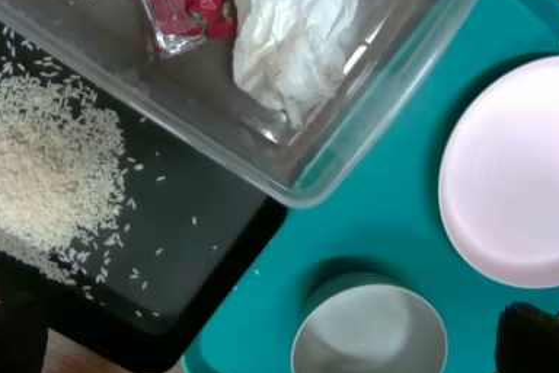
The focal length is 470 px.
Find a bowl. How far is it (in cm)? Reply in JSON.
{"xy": [370, 340], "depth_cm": 40.7}
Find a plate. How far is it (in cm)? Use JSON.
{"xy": [555, 161], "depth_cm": 38.3}
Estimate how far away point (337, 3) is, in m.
0.305
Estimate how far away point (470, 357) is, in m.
0.421
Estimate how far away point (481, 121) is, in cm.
36.9
